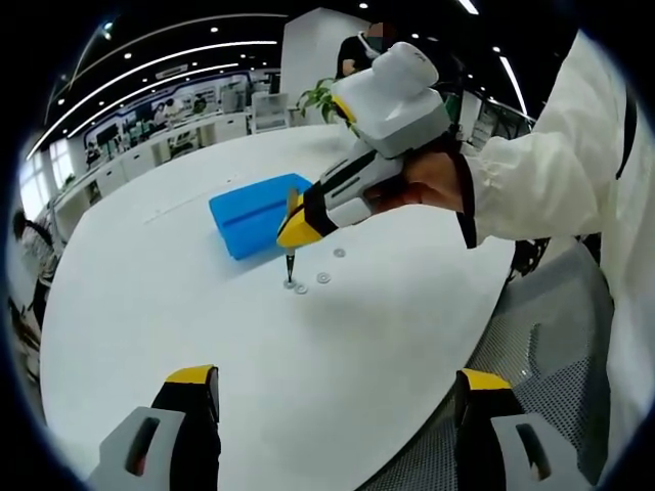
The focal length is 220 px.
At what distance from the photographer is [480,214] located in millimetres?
157

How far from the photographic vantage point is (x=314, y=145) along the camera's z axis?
2.304 feet

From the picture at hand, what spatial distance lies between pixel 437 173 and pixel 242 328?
9.39 inches

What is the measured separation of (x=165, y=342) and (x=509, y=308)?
18.49 inches

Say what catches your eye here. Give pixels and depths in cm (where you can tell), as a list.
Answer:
- washers [300, 289]: 25.5 cm
- tweezers [290, 269]
- container [251, 213]: 35.6 cm

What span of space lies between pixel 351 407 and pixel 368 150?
23.0 centimetres

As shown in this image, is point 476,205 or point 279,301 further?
point 279,301

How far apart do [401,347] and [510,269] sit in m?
0.290

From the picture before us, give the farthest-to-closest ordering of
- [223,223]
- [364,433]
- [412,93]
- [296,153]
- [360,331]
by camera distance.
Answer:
[296,153], [223,223], [360,331], [364,433], [412,93]

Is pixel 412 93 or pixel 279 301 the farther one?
pixel 279 301

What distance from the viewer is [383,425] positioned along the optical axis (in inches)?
6.02

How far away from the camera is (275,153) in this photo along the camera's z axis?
2.037ft

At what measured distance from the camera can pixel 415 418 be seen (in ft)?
0.512

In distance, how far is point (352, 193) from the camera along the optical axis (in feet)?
0.494

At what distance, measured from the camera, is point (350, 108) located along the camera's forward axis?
0.114m

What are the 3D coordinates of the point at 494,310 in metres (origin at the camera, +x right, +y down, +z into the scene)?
(0.235, 0.070, 0.260)

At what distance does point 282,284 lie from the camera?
0.258 meters

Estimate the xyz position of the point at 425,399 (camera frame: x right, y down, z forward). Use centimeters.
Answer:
(8.4, 13.3, 16.9)
